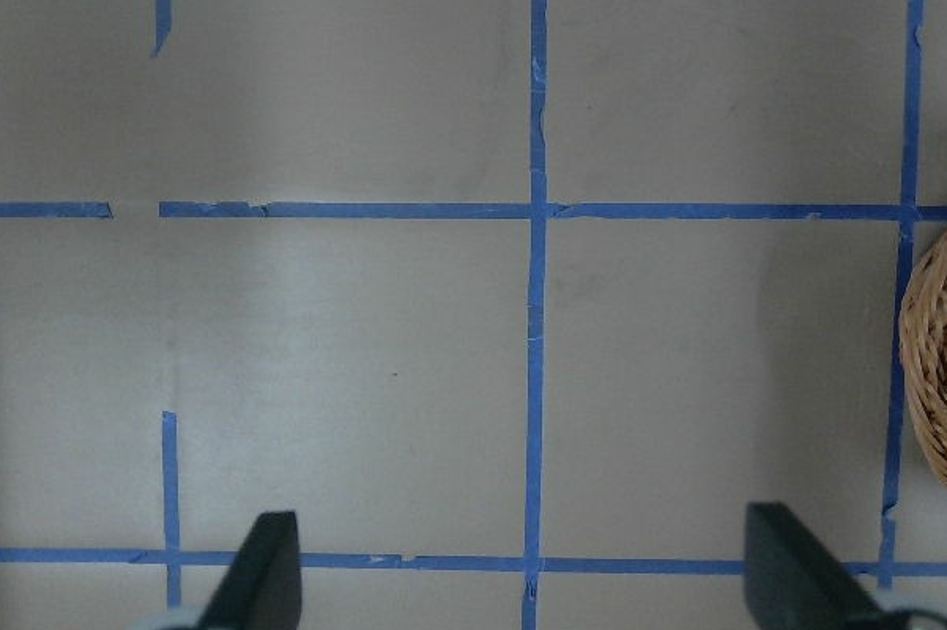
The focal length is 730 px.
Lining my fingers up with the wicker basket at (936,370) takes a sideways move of 0.25 meters right.
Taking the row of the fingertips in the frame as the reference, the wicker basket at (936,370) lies above it.
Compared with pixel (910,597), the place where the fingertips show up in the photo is higher.
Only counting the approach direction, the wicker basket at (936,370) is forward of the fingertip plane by 0.25 meters.
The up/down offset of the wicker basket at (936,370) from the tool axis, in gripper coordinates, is 0.03 meters down.
